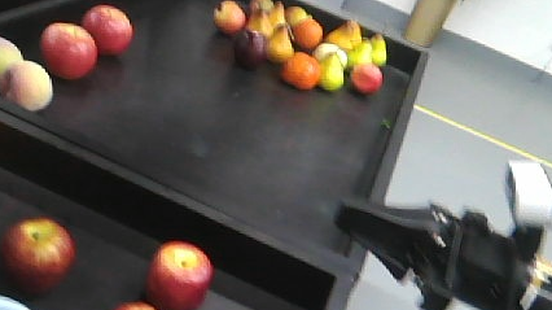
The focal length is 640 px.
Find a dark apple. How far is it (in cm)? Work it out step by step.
Position in the image: (66, 44)
Endpoints: (68, 23), (68, 78)
Size in pixels = 78 - 23 = 55 px
True size ~ 9.7 cm
Distance = focal length * true size / size in pixels = 640 * 9.7 / 55 = 112.9 cm
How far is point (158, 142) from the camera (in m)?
1.06
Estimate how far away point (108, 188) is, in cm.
82.6
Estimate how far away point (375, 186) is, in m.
1.02
